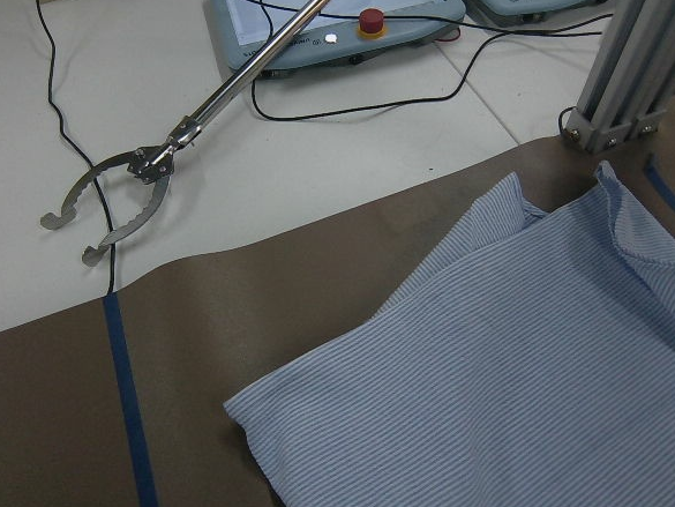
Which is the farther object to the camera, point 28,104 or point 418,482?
point 28,104

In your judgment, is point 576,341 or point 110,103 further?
point 110,103

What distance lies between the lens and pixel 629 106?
0.381 metres

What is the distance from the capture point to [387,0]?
2.176 feet

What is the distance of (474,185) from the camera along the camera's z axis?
1.336ft

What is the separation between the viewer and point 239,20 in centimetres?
66.7

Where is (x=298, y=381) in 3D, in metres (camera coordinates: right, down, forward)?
(-0.024, 0.077, 0.321)

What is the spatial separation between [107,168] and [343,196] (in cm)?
24.3

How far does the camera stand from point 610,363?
1.063ft

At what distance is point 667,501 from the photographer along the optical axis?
0.280 metres

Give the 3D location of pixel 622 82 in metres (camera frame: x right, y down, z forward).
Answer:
(0.190, -0.114, 0.356)

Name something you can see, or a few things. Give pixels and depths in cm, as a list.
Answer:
- metal post [639, 68]: 35.4 cm

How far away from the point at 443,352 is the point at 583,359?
0.084 m

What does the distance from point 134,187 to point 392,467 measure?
0.407 m

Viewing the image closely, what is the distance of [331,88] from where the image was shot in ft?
2.074

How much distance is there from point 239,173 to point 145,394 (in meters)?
0.292

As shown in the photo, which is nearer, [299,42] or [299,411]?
[299,411]

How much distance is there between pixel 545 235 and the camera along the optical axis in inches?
14.63
